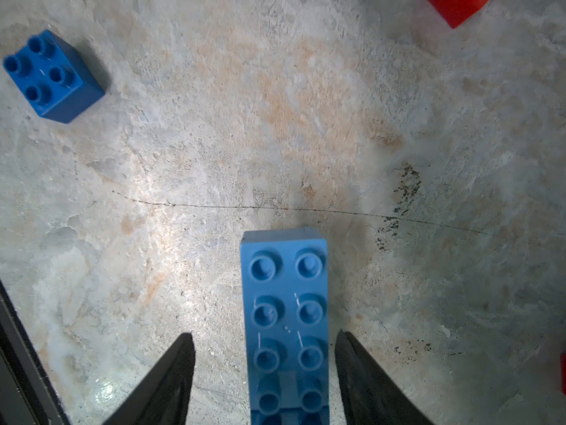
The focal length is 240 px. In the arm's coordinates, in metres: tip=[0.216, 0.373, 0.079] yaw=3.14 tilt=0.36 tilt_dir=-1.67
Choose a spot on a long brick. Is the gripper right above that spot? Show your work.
Long brick: pixel (285, 306)
Where the gripper would land: (259, 346)
Gap right in the image ≈ 0.009 m
Gap up in the image ≈ 0.019 m
Image right, in the arm's axes = (cos(yaw), sin(yaw)) = (cos(3.14), sin(3.14)) = (-1.000, 0.002)
Image up, in the arm's axes = (-sin(yaw), cos(yaw)) = (-0.002, -1.000)
Move = gap right · image right + gap up · image up = 0.009 · (-1.000, 0.002) + 0.019 · (-0.002, -1.000) = (-0.009, -0.019) m
New position = tip + move = (0.216, 0.373) + (-0.009, -0.019) = (0.207, 0.354) m
Length of the move = √((-0.009)² + (-0.019)²) = 0.021 m
Lined up (within 0.02 m)? 0.021 ≥ 0.02, so no
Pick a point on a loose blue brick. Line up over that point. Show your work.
Loose blue brick: pixel (51, 76)
Where the gripper would land: (259, 346)
Gap right in the image ≈ -0.110 m
Gap up in the image ≈ 0.113 m
Image right, in the arm's axes = (cos(yaw), sin(yaw)) = (cos(3.14), sin(3.14)) = (-1.000, 0.002)
Image up, in the arm's axes = (-sin(yaw), cos(yaw)) = (-0.002, -1.000)
Move = gap right · image right + gap up · image up = -0.110 · (-1.000, 0.002) + 0.113 · (-0.002, -1.000) = (0.110, -0.113) m
New position = tip + move = (0.216, 0.373) + (0.110, -0.113) = (0.326, 0.260) m
Length of the move = √(0.110² + (-0.113)²) = 0.158 m
Already lined up (within 0.02 m)? 0.158 ≥ 0.02, so no
